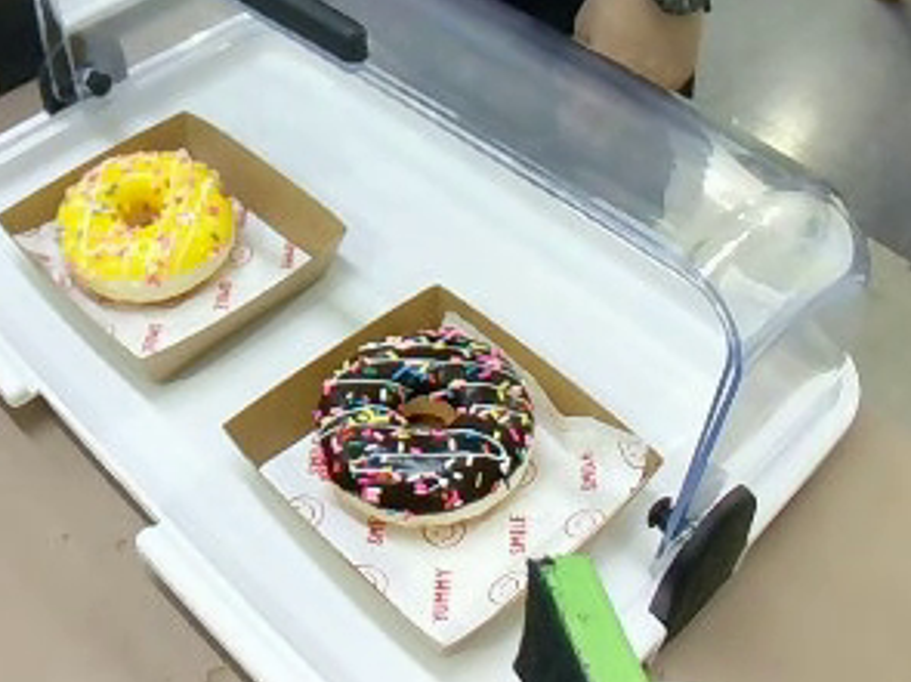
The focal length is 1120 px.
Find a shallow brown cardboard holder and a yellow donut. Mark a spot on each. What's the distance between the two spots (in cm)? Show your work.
Shallow brown cardboard holder: pixel (270, 195), depth: about 59.5 cm
Yellow donut: pixel (152, 220), depth: about 57.4 cm
Difference in the image plane: about 6.2 cm
Depth difference = 59.5 - 57.4 = 2.1 cm
Distance = sqrt(difference in the image plane^2 + depth difference^2) = sqrt(6.2^2 + 2.1^2) = 6.5 cm
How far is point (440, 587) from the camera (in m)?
0.433
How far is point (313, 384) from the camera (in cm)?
49.1
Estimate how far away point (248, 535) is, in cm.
46.6
